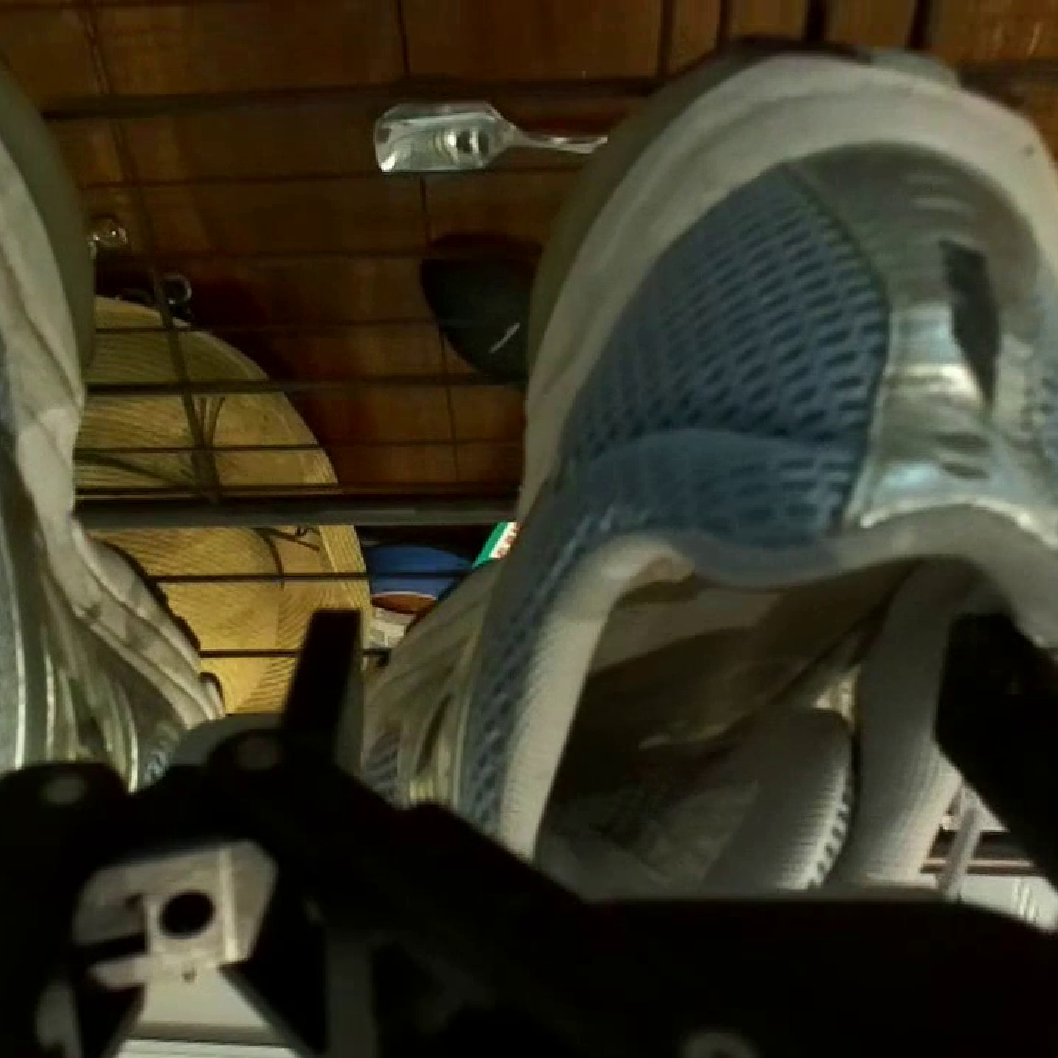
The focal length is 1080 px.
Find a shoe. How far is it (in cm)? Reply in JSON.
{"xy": [811, 438], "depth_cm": 12.7}
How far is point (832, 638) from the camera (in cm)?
21.0
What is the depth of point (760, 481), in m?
0.13
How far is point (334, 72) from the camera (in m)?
0.49
